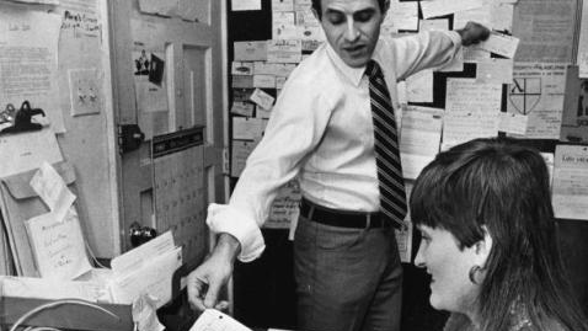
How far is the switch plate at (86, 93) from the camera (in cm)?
156.2
